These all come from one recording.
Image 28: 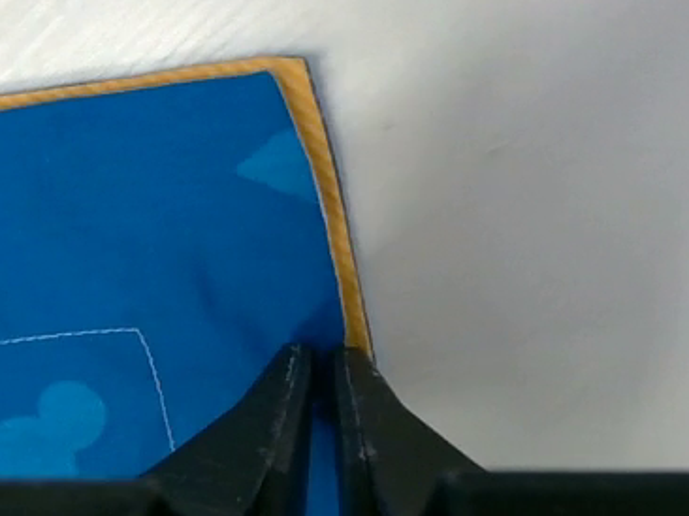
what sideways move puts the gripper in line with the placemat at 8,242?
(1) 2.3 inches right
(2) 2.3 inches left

2

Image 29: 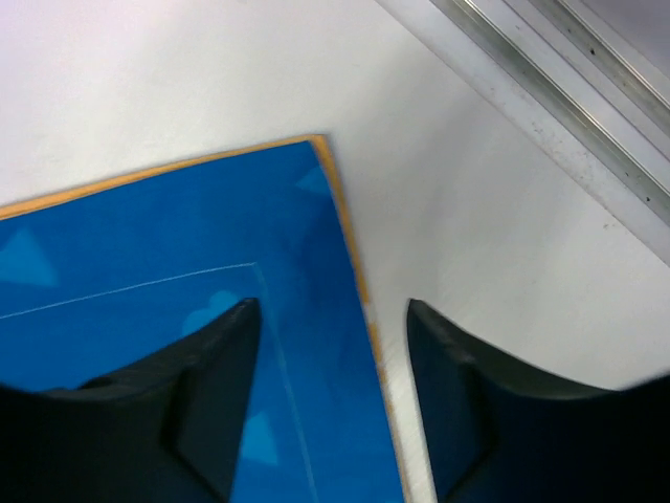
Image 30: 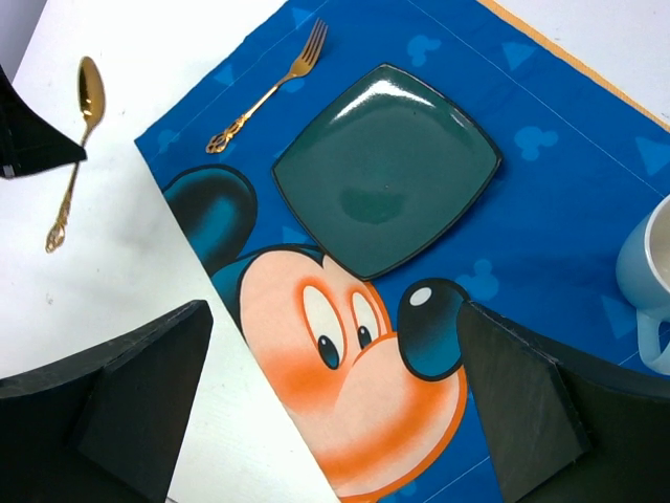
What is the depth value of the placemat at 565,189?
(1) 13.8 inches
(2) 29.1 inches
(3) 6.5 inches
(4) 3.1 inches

1

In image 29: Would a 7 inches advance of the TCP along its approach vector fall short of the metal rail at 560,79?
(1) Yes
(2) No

2

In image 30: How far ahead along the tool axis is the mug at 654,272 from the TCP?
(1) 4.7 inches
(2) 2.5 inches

2

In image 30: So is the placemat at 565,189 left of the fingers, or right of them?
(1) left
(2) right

2

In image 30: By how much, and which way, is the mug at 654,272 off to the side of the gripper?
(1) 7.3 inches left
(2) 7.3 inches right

2

